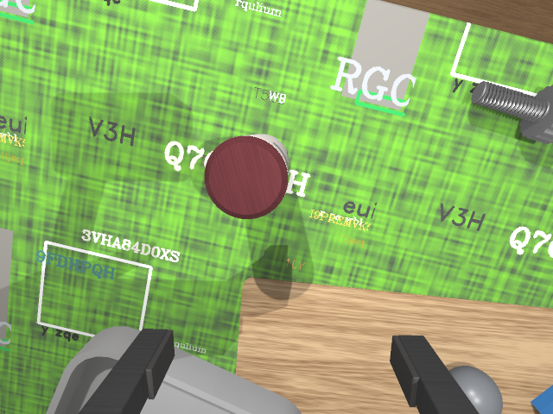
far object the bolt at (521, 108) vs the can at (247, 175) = bolt
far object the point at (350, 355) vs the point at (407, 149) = point at (350, 355)
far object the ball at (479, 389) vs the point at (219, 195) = ball at (479, 389)
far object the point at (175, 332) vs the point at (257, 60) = point at (175, 332)
